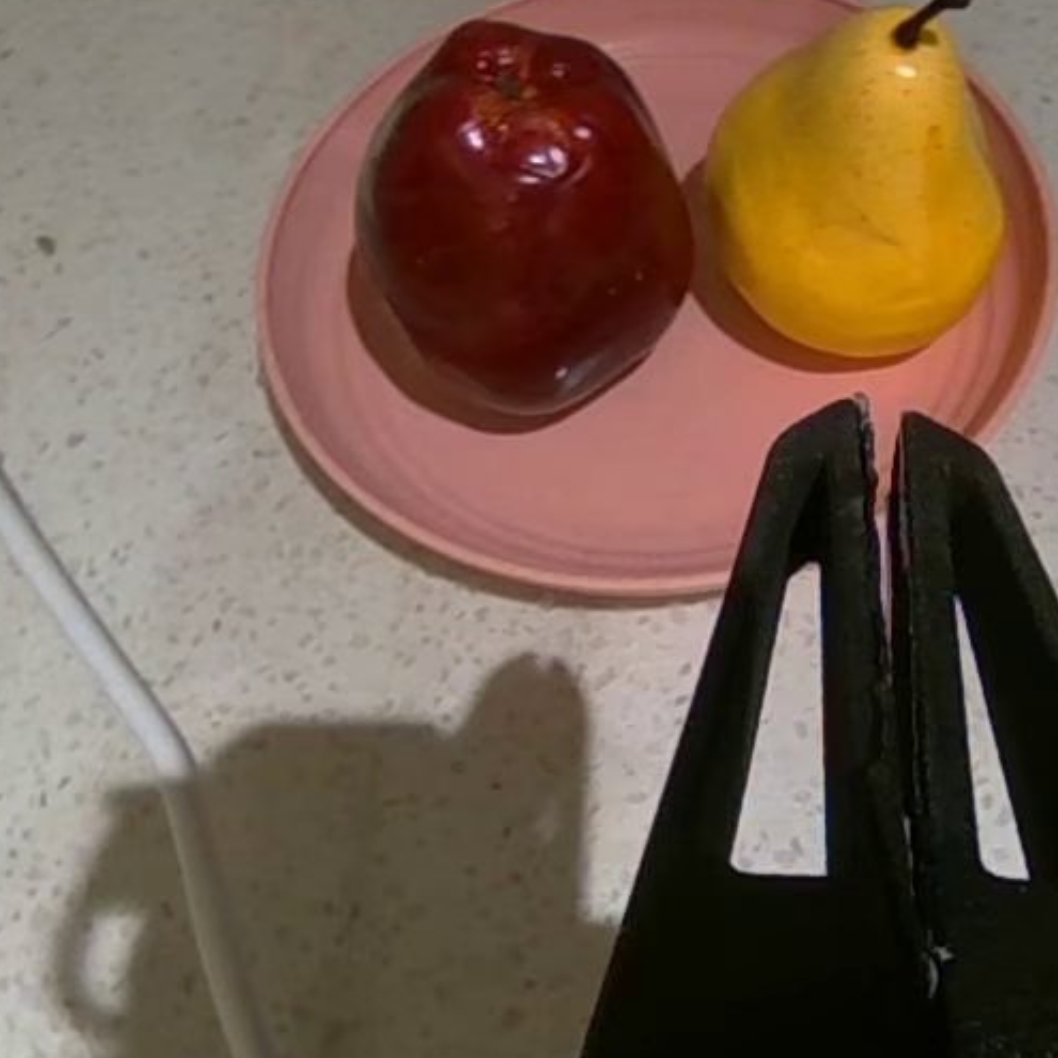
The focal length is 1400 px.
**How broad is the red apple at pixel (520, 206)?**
0.068 metres

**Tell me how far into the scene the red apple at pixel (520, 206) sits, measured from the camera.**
0.280 metres

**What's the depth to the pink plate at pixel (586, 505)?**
0.330 metres

